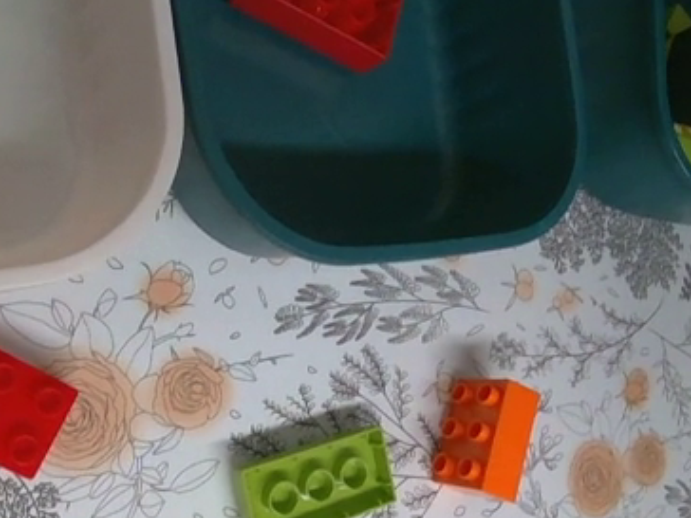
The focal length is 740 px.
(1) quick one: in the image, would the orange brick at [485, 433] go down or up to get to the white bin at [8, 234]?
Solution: Up.
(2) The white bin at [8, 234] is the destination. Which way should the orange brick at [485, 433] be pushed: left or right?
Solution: Left.
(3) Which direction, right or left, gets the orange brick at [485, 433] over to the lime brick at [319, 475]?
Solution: Left.
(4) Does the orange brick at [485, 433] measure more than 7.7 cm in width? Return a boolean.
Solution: False
